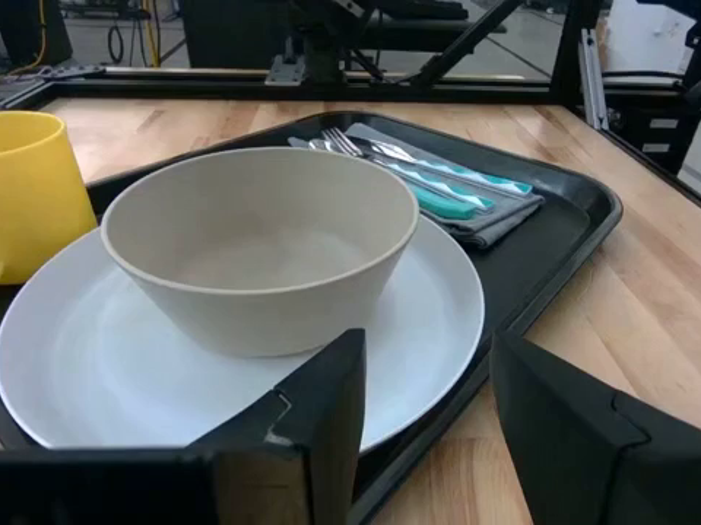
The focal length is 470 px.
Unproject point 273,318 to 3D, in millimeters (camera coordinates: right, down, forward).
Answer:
(-34, 25, 216)

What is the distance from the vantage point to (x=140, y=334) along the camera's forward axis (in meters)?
0.273

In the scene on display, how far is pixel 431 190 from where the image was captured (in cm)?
42.2

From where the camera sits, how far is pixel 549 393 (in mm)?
73

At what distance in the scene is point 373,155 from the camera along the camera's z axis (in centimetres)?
49.2

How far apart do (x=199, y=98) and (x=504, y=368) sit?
0.701 metres

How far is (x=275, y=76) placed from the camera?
723mm

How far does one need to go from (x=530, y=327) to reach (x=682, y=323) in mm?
123

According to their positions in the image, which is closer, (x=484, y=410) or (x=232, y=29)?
(x=484, y=410)

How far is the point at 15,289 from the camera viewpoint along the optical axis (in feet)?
1.017

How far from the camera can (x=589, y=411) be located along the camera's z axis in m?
0.064

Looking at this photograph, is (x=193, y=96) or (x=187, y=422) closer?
(x=187, y=422)

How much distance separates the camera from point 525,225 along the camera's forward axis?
391mm

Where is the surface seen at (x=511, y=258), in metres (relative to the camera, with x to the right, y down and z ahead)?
(0.122, -0.003, 0.349)

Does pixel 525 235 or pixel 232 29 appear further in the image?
pixel 232 29

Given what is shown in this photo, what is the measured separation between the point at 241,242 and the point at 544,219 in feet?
0.824

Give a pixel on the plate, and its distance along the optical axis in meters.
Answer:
[209, 366], 0.255 meters

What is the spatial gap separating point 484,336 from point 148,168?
331 mm
